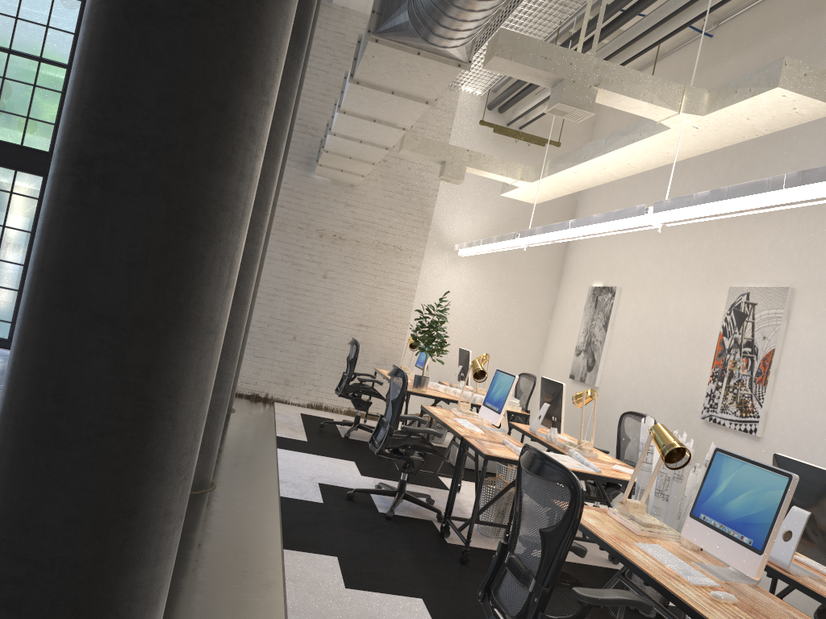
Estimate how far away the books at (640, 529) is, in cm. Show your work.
Edge pixels: (607, 513), (679, 537)
True span ≈ 36.4 cm
Apparent span = √((679 − 607)² + (537 − 513)²) = 76 px
Focal length ≈ 720 px
Depth = focal length × true span ÷ apparent span = 720 × 36.4 ÷ 76 = 344.8 cm
